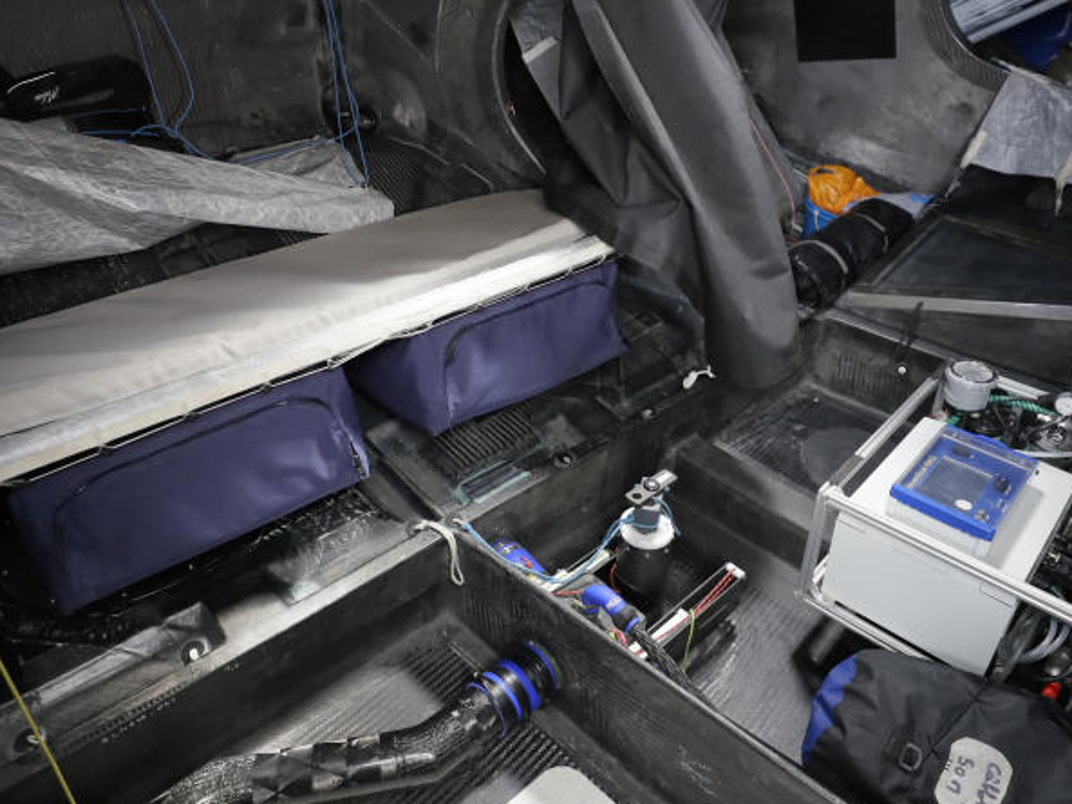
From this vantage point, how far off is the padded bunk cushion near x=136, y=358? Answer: 163.5 centimetres
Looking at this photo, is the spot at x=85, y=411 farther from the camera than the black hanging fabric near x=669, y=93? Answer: No
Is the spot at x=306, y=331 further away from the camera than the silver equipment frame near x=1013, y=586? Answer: Yes
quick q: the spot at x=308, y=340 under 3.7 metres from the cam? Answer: Yes
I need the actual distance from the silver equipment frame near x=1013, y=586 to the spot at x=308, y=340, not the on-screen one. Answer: 129.8 centimetres
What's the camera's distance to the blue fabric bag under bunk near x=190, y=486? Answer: 167.3 centimetres
